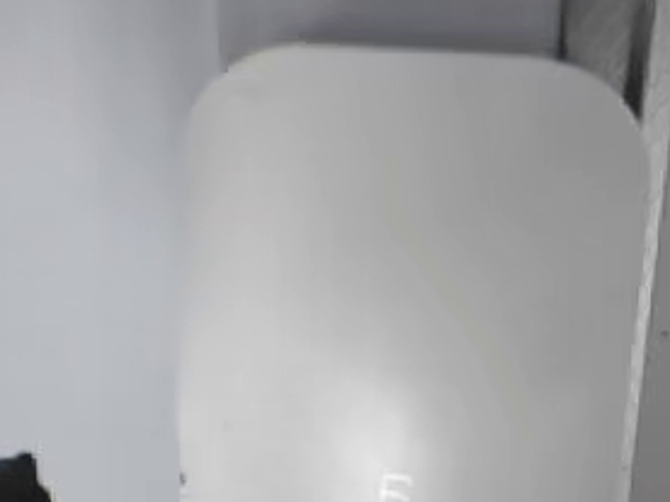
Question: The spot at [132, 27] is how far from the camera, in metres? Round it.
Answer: 0.19 meters

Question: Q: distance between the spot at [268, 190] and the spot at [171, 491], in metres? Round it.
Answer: 0.06 meters

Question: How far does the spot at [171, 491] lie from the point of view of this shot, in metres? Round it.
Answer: 0.21 meters

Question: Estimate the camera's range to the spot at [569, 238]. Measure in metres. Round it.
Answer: 0.19 meters

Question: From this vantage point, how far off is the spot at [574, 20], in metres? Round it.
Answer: 0.18 meters

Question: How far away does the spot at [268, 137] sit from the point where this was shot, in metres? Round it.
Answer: 0.18 meters

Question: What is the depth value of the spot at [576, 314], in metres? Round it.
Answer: 0.19 meters

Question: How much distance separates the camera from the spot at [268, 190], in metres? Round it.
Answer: 0.18 meters

